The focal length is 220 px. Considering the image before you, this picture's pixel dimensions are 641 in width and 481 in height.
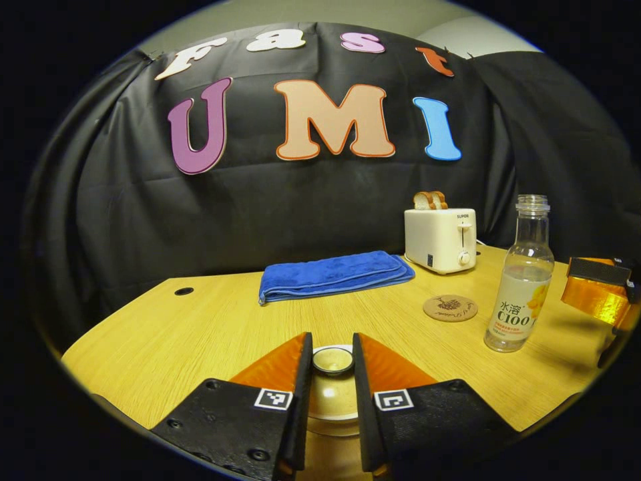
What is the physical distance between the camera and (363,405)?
0.064m

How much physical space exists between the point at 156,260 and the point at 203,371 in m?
0.535

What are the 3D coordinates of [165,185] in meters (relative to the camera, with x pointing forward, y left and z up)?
(0.497, 0.468, 0.188)

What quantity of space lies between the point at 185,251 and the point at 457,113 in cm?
108.7

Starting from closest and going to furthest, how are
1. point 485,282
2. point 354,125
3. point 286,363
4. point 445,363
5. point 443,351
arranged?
point 286,363
point 445,363
point 443,351
point 485,282
point 354,125

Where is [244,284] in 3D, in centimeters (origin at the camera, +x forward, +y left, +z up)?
(50.0, 19.2, -12.3)

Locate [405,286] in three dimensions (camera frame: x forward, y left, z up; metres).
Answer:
(0.392, -0.169, -0.105)

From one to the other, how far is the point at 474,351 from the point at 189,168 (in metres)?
0.740

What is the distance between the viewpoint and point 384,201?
0.585m

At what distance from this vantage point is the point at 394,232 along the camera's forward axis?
60.4 centimetres

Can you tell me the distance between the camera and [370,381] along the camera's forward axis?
0.273 feet

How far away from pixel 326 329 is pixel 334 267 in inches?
9.49

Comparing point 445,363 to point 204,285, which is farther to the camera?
point 204,285

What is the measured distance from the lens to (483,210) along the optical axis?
0.588m

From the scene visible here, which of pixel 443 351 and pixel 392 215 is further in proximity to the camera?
pixel 392 215

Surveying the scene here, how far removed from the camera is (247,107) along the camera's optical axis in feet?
1.585

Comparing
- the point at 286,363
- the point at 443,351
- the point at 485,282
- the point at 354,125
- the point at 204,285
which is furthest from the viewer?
the point at 354,125

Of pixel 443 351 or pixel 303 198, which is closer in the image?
pixel 443 351

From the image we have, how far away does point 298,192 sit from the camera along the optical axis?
560 mm

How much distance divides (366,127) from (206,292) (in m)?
0.666

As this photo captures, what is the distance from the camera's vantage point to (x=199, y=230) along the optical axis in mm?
550

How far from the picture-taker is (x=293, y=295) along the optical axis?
39.5 centimetres

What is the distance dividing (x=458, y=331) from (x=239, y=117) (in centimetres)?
73.0
